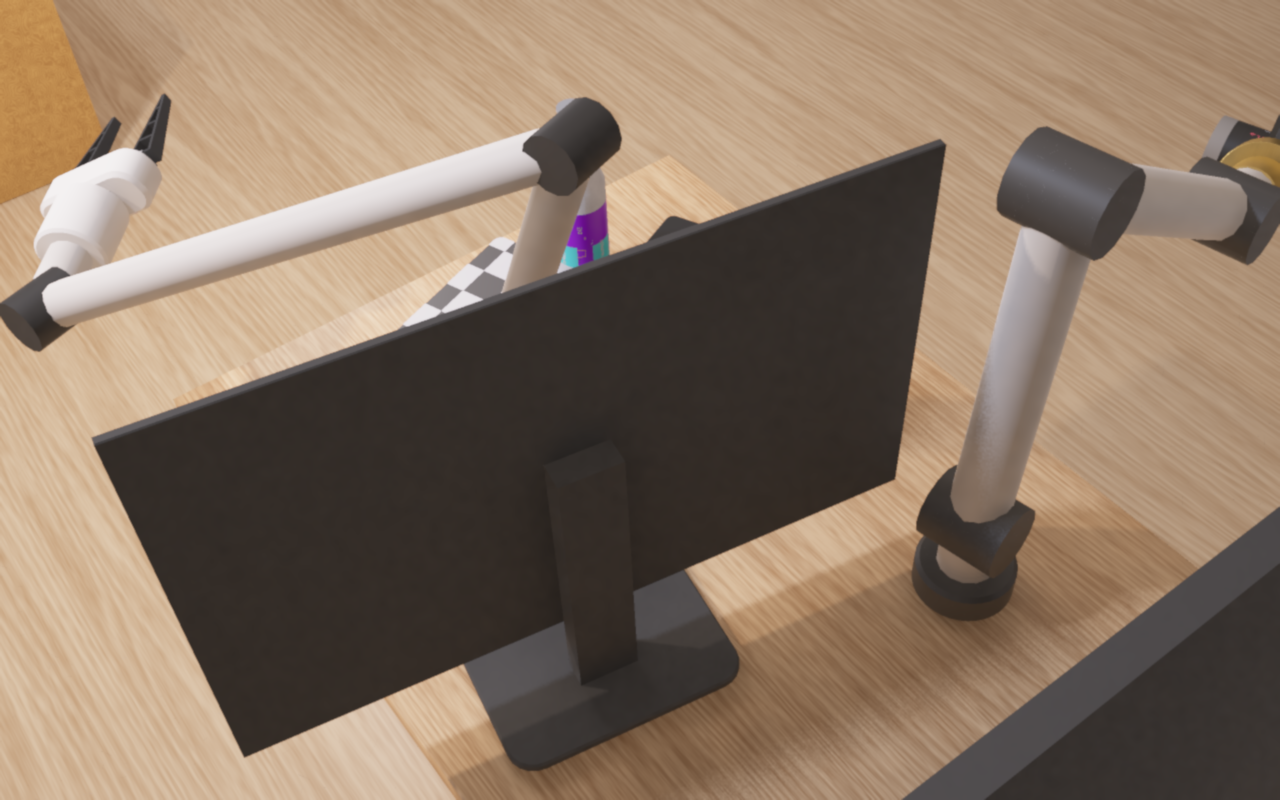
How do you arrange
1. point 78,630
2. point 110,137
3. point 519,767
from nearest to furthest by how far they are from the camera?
point 519,767
point 110,137
point 78,630

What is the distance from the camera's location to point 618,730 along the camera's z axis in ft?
3.944

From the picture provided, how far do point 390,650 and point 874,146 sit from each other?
199.9 cm

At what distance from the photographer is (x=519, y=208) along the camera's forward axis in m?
2.766

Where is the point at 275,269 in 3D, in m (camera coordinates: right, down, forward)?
(-0.686, -0.246, 2.668)

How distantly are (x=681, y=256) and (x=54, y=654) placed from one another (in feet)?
4.975

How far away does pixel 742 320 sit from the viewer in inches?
41.16

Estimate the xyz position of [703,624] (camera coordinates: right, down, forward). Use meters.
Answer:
(0.057, 0.201, 1.270)

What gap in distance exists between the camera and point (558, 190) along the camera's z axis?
45.01 inches

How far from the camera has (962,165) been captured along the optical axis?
2.811 m

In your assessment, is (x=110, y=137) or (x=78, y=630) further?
(x=78, y=630)

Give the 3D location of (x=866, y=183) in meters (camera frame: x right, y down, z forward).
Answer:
(0.161, -0.154, 1.007)

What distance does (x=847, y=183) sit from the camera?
3.275 ft

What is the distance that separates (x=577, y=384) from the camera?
1.009m

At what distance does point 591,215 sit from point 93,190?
0.498 meters

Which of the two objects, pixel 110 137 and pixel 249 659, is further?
pixel 110 137

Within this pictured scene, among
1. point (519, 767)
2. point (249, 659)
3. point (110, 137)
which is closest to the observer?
point (249, 659)

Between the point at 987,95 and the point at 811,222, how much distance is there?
211.2 centimetres

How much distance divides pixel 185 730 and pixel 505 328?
1.306 meters

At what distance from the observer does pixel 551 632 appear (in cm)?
127.0

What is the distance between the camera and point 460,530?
1.058 metres

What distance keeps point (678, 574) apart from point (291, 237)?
459 millimetres

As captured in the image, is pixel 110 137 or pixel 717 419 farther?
pixel 110 137
